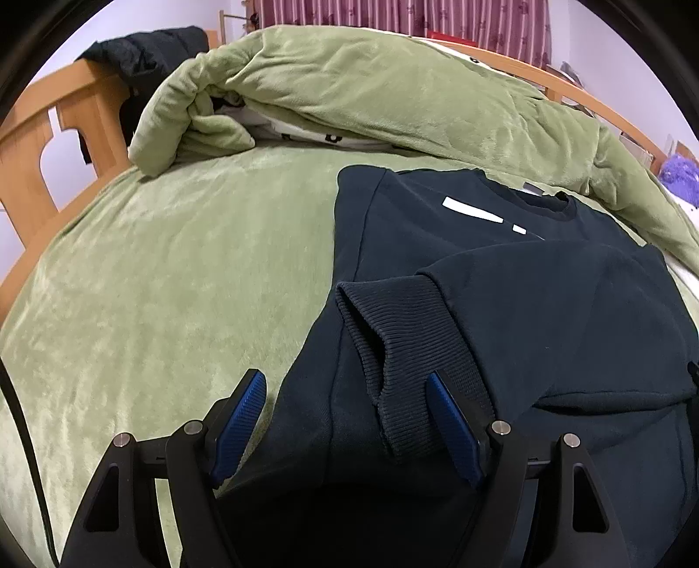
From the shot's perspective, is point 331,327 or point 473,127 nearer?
point 331,327

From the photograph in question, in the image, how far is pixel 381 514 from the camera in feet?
0.292

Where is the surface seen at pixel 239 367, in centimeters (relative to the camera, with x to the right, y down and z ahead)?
(-6.3, 3.8, 14.8)

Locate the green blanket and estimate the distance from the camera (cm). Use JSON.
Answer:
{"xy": [175, 284], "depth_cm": 19.5}

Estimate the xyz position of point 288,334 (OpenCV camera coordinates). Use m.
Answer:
(-0.035, 0.019, 0.162)

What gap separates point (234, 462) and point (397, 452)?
6.2 centimetres

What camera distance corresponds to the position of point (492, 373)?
0.363 feet

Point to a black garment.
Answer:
(144, 48)

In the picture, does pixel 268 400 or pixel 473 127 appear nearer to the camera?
pixel 268 400

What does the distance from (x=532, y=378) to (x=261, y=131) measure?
526 mm

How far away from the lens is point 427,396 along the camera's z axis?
0.343 ft

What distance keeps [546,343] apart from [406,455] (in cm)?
10.3

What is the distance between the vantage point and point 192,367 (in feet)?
0.480

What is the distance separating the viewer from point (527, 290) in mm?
140

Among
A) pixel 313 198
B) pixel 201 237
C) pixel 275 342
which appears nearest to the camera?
pixel 275 342

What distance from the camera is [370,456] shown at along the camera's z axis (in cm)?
9.5

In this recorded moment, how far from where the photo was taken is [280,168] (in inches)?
13.19

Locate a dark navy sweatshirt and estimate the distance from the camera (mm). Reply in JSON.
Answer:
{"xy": [503, 280], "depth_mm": 143}

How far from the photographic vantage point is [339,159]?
34.7 cm

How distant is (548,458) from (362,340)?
0.091 meters
